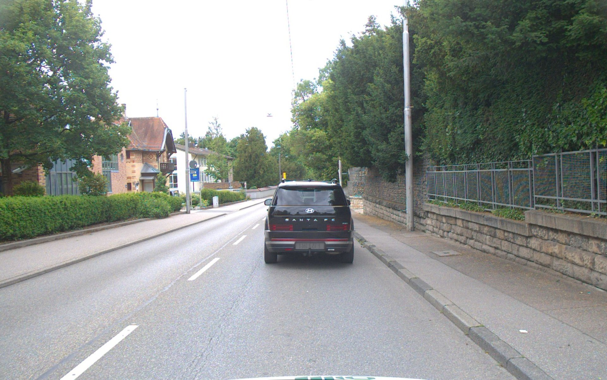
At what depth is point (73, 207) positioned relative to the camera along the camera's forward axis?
19.8m

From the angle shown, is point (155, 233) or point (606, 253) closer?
point (606, 253)

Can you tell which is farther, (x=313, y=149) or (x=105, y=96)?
(x=313, y=149)

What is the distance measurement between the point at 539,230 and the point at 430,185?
7.20 meters

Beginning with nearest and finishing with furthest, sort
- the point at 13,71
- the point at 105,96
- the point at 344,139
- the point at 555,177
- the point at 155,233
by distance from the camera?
1. the point at 555,177
2. the point at 13,71
3. the point at 155,233
4. the point at 105,96
5. the point at 344,139

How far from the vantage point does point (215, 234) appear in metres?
19.5

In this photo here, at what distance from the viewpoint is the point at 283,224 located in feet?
32.0

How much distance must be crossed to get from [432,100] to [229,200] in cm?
5009

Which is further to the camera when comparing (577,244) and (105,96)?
(105,96)

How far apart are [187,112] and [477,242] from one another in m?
30.7

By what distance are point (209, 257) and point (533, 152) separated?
7418mm

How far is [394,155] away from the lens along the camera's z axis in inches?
669

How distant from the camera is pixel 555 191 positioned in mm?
8261

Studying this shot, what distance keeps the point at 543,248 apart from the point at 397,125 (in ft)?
31.3

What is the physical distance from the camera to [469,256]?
408 inches

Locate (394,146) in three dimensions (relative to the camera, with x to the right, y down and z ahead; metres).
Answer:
(2.86, -1.28, 17.04)

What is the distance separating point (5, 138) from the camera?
20266mm

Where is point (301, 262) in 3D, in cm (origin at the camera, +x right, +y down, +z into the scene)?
(-13, 143, 1011)

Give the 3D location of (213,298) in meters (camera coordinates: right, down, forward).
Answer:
(-1.39, 1.55, 7.44)

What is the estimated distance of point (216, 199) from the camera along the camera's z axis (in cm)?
5036

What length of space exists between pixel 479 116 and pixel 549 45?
4291 millimetres

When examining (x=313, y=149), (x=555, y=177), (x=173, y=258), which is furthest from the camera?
(x=313, y=149)

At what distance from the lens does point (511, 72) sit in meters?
8.33
